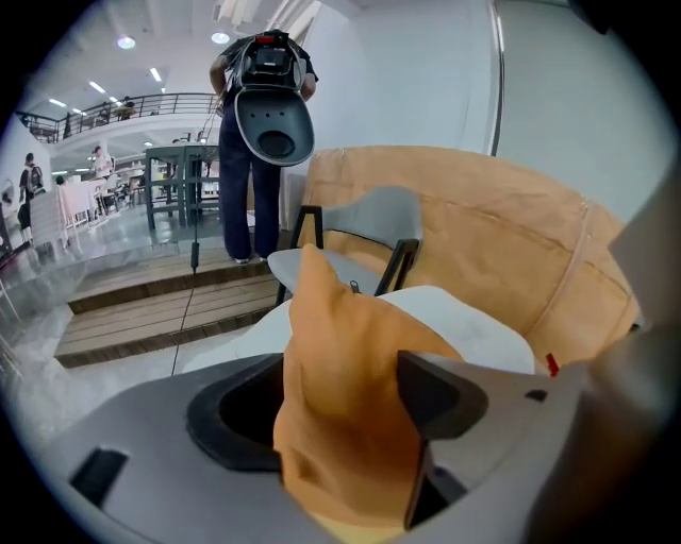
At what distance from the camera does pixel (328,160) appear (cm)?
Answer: Around 97.5 cm.
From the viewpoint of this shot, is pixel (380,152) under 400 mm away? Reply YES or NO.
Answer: NO.
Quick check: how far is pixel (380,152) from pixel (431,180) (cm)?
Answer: Around 32.5 cm.
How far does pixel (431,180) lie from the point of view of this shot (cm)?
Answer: Around 56.4 cm.
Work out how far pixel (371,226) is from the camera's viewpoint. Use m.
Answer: Around 0.711 m.
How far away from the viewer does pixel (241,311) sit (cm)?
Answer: Around 74.5 cm.
